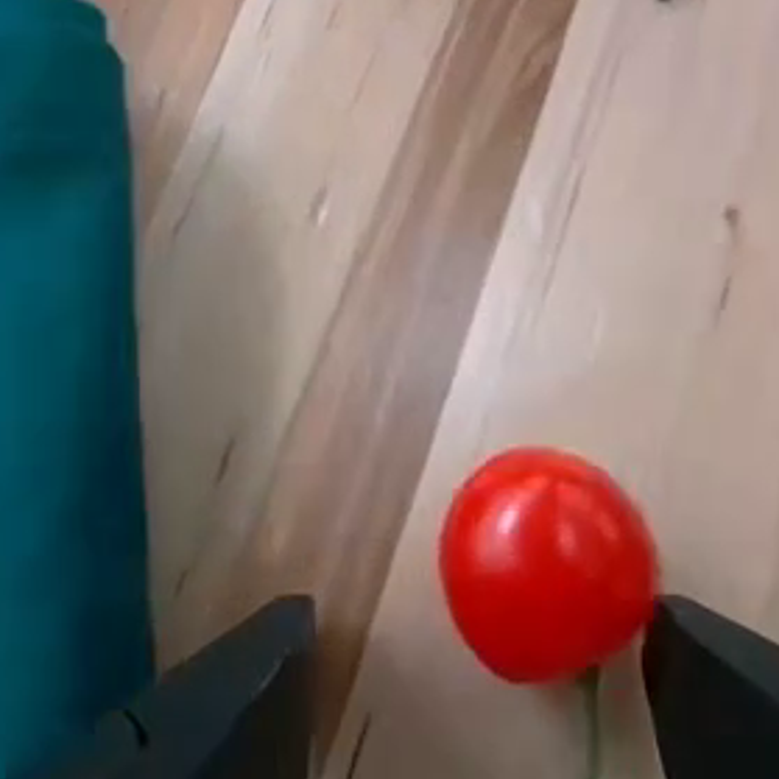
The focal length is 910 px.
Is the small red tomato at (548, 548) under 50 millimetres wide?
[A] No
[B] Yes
B
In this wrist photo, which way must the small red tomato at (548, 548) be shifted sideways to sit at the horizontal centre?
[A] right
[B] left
B
